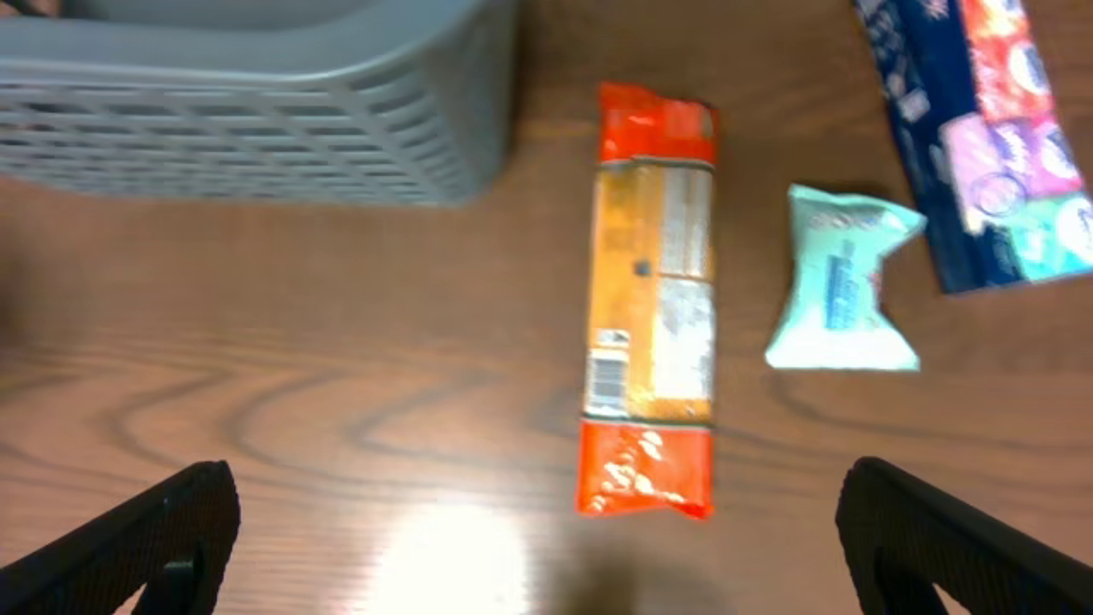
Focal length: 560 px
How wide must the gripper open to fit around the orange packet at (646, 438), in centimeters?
Close to 8.4 cm.
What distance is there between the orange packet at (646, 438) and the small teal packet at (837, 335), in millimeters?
Approximately 140 mm.
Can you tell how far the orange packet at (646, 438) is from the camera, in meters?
Estimated at 0.366 m.
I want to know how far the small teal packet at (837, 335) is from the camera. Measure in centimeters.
The depth is 35.7 cm.
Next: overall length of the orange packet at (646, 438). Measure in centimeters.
It comes to about 29.2 cm.
